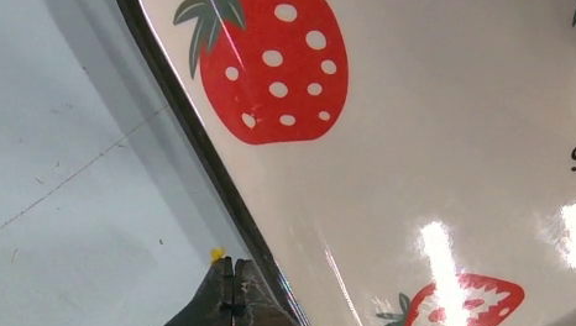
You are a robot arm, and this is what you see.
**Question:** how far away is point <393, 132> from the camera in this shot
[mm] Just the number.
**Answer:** 174

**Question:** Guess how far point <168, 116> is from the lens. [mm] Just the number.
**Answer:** 153

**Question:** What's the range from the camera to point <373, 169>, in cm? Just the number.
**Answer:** 17.8

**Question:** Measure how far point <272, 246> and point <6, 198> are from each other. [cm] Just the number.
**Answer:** 8.4

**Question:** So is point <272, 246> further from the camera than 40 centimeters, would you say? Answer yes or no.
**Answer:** No.

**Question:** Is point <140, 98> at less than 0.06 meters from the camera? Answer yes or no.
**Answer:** No.

